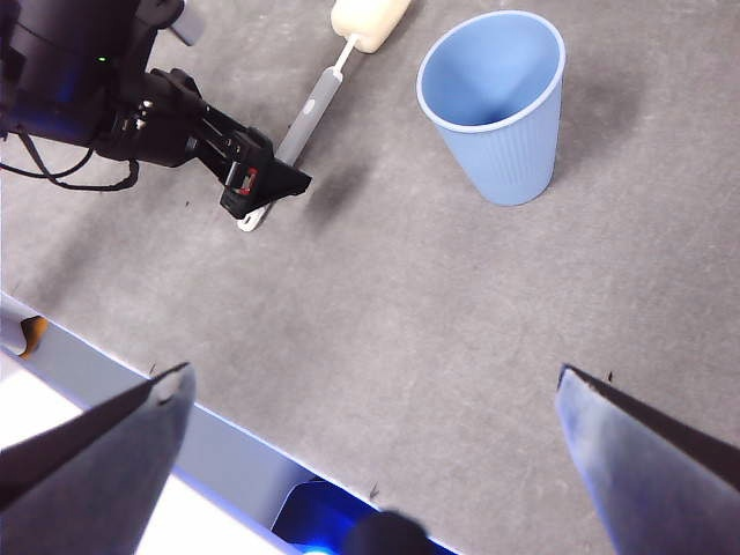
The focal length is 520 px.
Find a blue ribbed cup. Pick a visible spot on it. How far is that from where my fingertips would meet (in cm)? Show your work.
Where the fingertips would meet: at (378, 376), depth: about 13.4 cm
Blue ribbed cup: at (489, 83), depth: about 34.7 cm
Ahead = object depth - fingertip depth = 34.7 - 13.4 = 21.3 cm
Right of the fingertips: about 7.3 cm
Down from the fingertips: about -15.4 cm
Straight-line distance = sqrt(ahead^2 + right^2 + down^2) = sqrt(21.3^2 + 7.3^2 + (-15.4)^2) = 27.3 cm
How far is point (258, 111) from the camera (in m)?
0.510
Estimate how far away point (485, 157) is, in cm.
30.6
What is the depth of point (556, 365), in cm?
32.5
